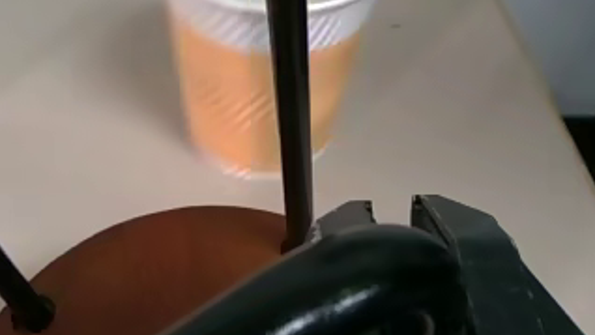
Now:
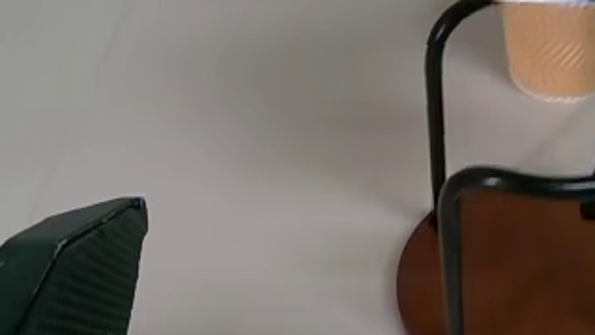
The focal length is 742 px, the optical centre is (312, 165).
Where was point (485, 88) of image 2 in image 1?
[152, 139]
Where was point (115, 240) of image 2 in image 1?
on the gripper
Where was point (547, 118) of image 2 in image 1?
[232, 191]
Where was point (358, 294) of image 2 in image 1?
out of view
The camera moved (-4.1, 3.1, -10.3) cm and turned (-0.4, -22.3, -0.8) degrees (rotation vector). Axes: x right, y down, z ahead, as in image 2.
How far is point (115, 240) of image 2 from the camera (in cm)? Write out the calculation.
In image 1: it moves with the camera, so can't triangulate
Estimated depth: about 9.2 cm
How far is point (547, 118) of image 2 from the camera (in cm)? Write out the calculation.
In image 1: (232, 191)
Lens distortion: small
With the camera's turn undone = (232, 191) rotated by (0.4, 22.3, 0.8) degrees = (526, 187)
Shift in y = 187 - 118 = 69 px
Pixels from centre = 187 - 165 = 22 px
Depth = (focal length * move down - pixels from centre * move ahead) / shift = (742 * 3.1 - 22 * (-10.3)) / 69 = (2300.2 - (-226.6)) / 69 = 2526.8 / 69 = 36.6 cm
